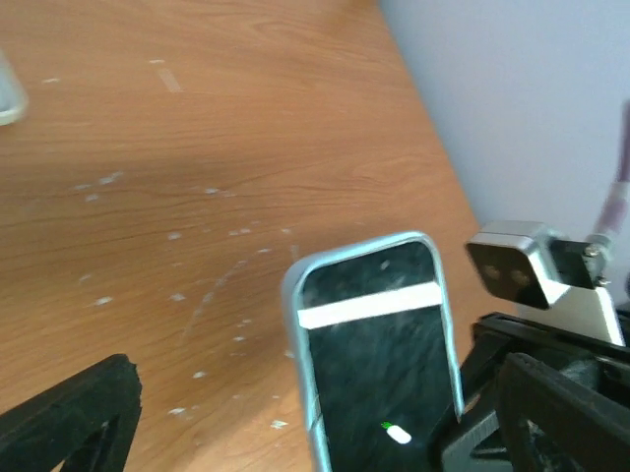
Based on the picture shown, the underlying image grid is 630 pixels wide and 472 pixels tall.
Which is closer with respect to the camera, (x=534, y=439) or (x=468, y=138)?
(x=534, y=439)

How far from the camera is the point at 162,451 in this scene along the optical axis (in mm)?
234

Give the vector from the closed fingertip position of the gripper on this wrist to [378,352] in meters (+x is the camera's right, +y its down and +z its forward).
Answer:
(0.027, 0.014, 0.069)

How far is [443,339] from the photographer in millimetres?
179

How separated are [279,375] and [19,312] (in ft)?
0.588

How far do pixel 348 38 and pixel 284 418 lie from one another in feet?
1.758

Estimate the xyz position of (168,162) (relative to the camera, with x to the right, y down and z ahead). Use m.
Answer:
(-0.114, -0.060, 0.307)

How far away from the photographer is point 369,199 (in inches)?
18.66

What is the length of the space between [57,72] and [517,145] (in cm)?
63.4

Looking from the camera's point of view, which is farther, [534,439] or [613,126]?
[613,126]

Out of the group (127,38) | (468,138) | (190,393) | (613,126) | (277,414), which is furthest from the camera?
(468,138)

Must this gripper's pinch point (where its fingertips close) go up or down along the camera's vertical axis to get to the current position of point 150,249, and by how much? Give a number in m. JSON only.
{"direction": "up", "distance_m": 0.026}

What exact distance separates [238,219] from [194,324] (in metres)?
0.099

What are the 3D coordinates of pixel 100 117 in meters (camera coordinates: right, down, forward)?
(-0.156, -0.088, 0.282)

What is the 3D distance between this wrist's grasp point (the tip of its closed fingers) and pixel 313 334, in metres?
0.055

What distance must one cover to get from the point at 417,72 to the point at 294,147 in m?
0.434

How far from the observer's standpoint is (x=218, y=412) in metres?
0.264

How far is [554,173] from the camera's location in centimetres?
60.3

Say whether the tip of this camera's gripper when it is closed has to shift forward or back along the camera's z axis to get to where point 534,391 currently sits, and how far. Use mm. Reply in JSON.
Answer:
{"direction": "back", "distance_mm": 18}

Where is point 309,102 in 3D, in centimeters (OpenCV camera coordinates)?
(-0.3, -16.1, 46.1)

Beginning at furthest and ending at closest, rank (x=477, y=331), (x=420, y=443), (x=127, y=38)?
1. (x=127, y=38)
2. (x=477, y=331)
3. (x=420, y=443)

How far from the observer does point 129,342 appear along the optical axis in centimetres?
24.3

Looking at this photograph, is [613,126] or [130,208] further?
[613,126]

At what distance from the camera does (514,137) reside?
632mm

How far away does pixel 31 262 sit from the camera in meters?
0.223

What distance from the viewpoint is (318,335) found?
0.496ft

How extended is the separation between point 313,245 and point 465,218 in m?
0.358
